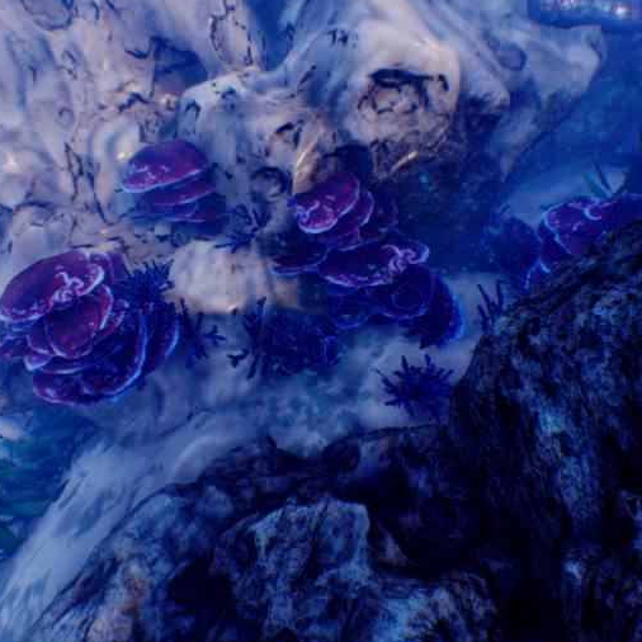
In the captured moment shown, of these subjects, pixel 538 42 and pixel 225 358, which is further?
pixel 538 42

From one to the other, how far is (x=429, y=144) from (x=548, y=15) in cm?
354

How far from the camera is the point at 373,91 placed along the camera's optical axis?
376cm

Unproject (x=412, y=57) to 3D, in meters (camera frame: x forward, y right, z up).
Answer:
(3.62, 0.83, 2.42)

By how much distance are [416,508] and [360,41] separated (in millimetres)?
3989

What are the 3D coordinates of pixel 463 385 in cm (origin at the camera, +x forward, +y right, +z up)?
(237, 79, -35)

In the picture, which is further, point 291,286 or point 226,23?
point 226,23

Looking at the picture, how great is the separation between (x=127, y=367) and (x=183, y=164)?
228 cm

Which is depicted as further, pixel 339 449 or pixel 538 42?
pixel 538 42

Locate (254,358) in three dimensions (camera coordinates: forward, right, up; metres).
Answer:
(4.09, -0.68, -0.37)

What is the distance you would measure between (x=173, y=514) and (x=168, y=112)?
4837 millimetres

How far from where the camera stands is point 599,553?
62.5 inches

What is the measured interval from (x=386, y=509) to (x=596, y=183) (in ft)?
20.9

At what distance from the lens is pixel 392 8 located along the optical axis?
12.8 feet

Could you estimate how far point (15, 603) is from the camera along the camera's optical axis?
11.3 ft

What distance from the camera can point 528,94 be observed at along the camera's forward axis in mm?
4973

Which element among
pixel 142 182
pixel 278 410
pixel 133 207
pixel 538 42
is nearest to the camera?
pixel 278 410

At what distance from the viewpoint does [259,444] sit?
3307mm

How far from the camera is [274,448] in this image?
3297mm

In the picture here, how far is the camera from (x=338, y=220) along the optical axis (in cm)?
405

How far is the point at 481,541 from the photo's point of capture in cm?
234

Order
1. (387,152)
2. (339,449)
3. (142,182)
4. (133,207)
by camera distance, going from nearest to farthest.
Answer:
(339,449) → (387,152) → (142,182) → (133,207)

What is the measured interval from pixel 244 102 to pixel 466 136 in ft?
7.70
